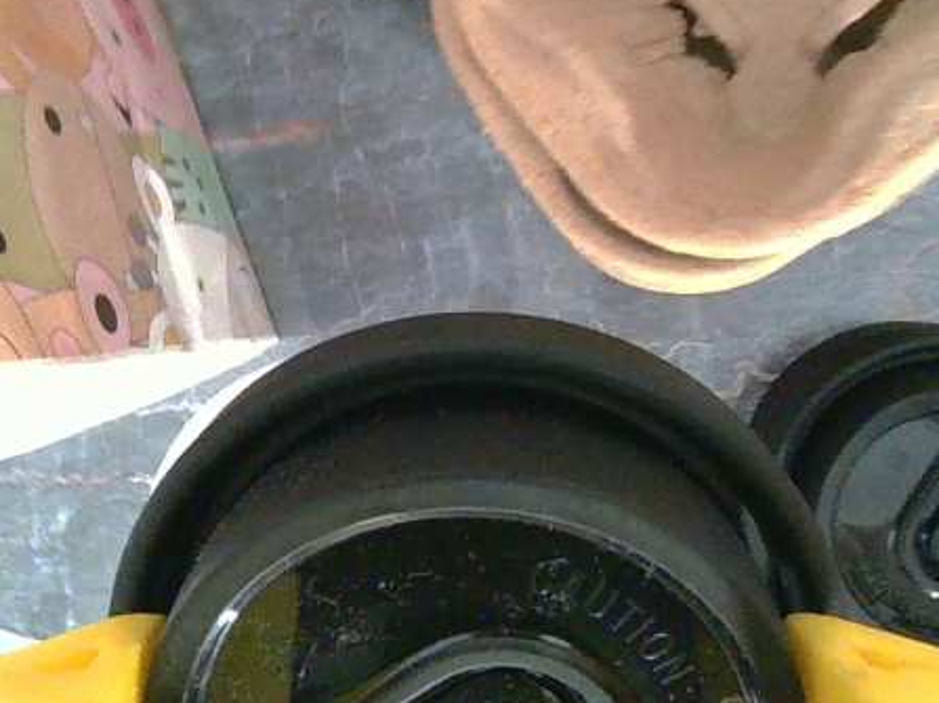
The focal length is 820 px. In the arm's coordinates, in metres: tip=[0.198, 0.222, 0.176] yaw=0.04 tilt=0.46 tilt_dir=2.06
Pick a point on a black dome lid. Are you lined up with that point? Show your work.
Black dome lid: at (469, 546)
Going straight down, the gripper lands at: (480, 656)
Offset right in the image ≈ 0.001 m
Offset up in the image ≈ 0.016 m
Image right, in the arm's axes = (cos(yaw), sin(yaw)) = (cos(0.04), sin(0.04)) = (0.999, 0.040)
Image up, in the arm's axes = (-sin(yaw), cos(yaw)) = (-0.040, 0.999)
Move = offset right * image right + offset up * image up = 0.001 * (0.999, 0.040) + 0.016 * (-0.040, 0.999) = (0.000, 0.016) m
Goal = tip + move = (0.198, 0.222) + (0.000, 0.016) = (0.198, 0.238) m
Length of the move = sqrt(0.000^2 + 0.016^2) = 0.016 m
Lined up (within 0.02 m)? 0.016 < 0.02, so yes
